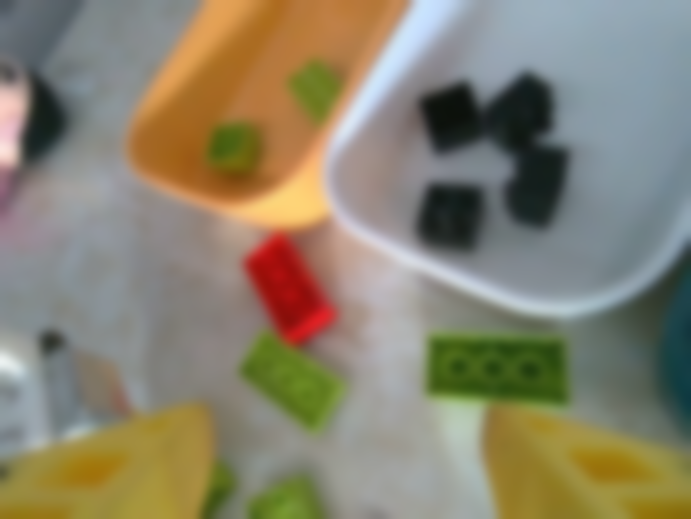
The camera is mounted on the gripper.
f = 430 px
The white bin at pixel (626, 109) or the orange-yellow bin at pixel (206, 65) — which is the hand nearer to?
white bin

